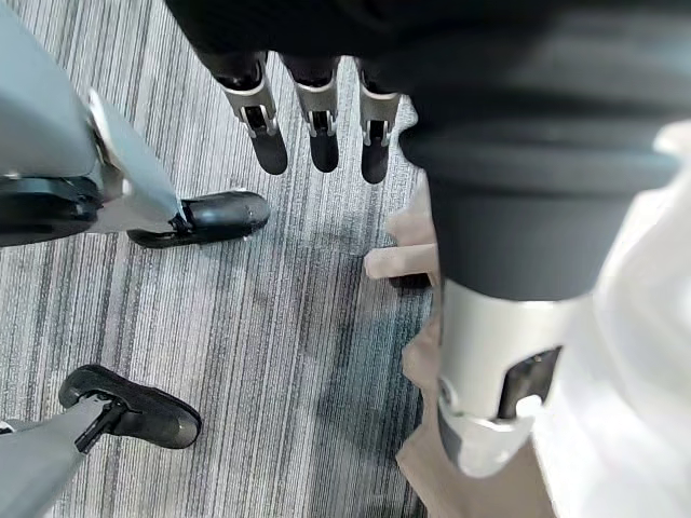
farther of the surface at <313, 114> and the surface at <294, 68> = surface at <313, 114>
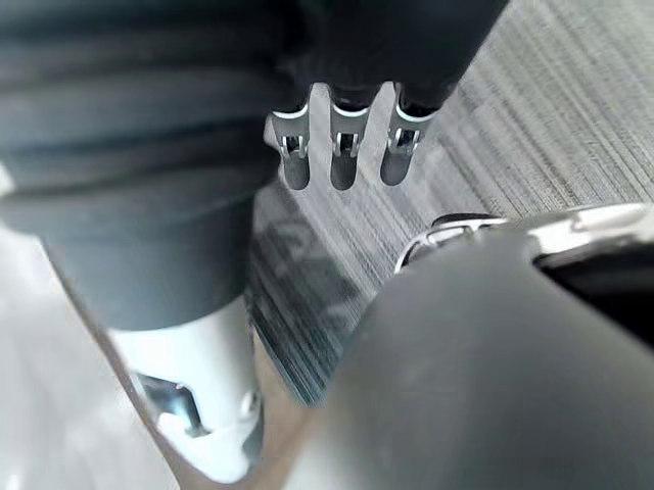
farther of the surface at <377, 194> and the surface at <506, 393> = surface at <377, 194>
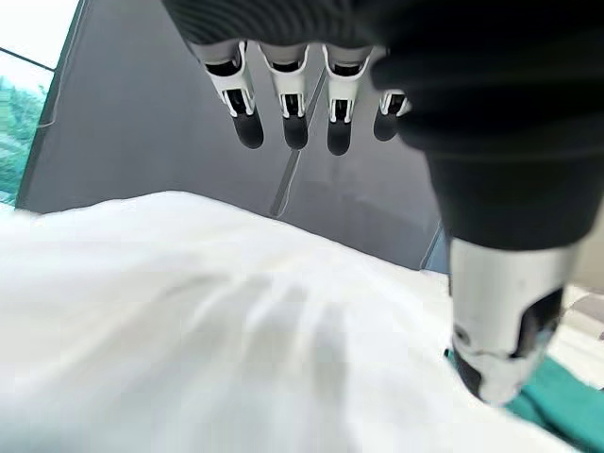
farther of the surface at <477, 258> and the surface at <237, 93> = surface at <237, 93>
